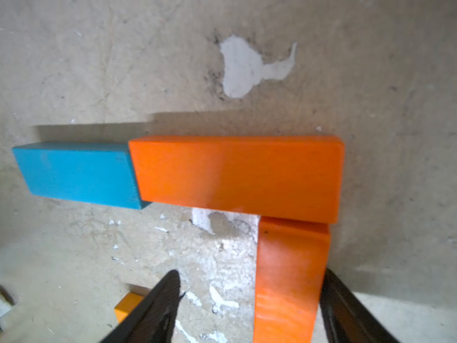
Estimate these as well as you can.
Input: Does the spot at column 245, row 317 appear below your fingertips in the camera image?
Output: Yes.
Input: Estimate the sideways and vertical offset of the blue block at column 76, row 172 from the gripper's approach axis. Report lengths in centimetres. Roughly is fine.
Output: Move 9 centimetres to the left and 4 centimetres up.
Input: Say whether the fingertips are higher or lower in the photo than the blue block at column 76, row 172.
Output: The fingertips are lower in the photo.
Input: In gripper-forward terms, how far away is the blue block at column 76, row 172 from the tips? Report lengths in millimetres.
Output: About 27 millimetres, forward only.
